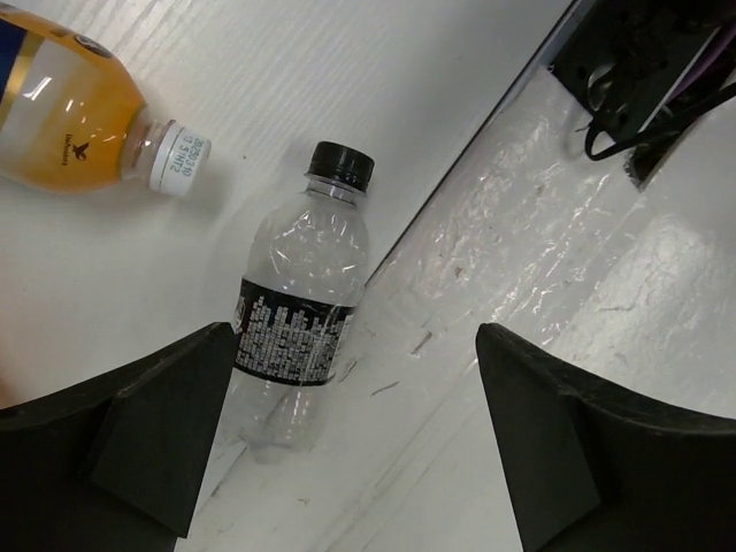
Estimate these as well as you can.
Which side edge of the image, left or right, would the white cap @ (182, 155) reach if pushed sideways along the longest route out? right
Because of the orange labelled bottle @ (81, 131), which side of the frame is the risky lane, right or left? left
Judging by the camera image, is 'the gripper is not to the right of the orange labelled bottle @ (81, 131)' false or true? false
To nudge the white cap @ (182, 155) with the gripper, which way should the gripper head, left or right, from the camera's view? left
